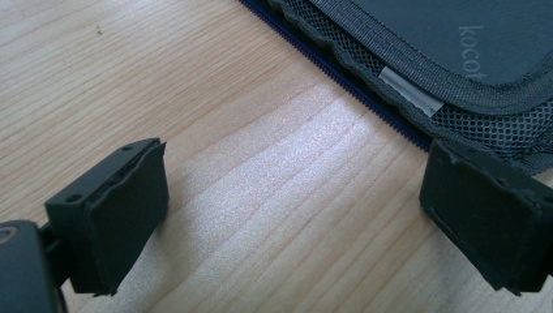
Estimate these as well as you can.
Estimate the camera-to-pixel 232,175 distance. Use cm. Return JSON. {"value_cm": 10.2}
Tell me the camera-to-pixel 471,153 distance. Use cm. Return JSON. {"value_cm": 7.2}
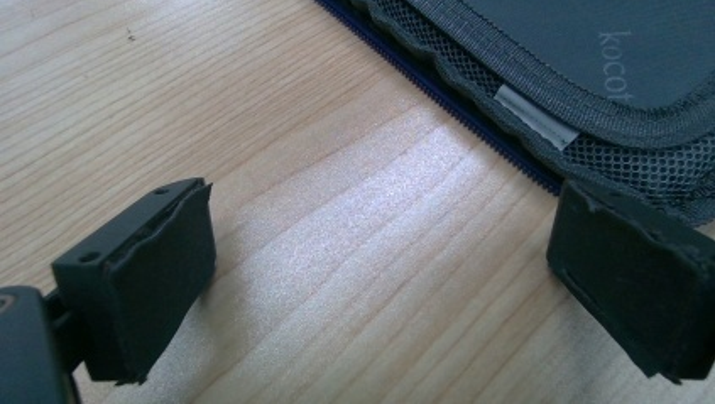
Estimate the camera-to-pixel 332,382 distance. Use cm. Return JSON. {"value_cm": 8.6}
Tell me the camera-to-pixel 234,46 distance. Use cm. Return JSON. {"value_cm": 12.7}
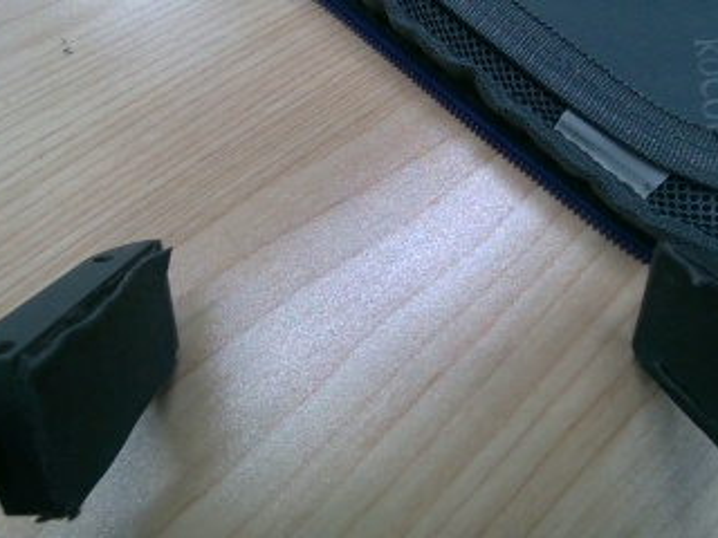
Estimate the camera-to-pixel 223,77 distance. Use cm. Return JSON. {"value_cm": 12.5}
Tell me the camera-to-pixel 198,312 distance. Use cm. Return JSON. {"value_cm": 10.0}
